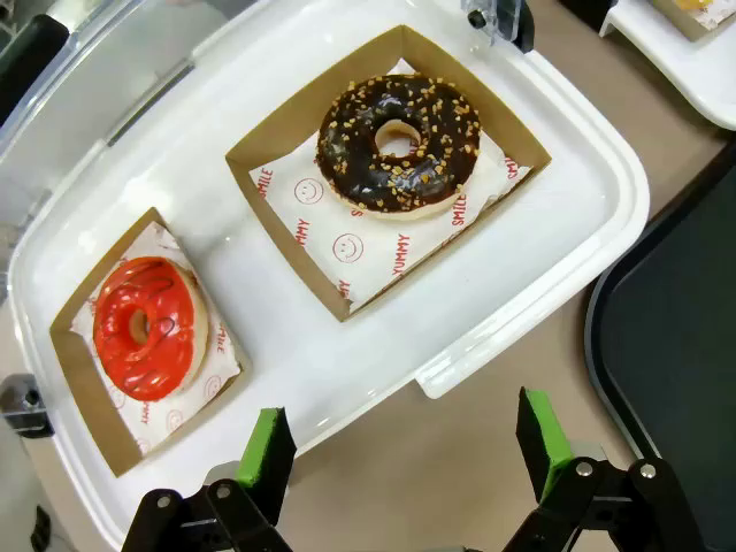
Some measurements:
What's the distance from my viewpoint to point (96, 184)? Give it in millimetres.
301
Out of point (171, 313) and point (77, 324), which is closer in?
point (171, 313)
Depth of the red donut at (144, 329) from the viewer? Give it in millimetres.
248
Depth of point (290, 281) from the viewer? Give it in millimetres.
253
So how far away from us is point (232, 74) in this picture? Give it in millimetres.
289
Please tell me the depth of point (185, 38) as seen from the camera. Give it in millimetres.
260
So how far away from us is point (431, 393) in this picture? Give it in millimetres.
206
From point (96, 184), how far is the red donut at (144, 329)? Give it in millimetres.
155
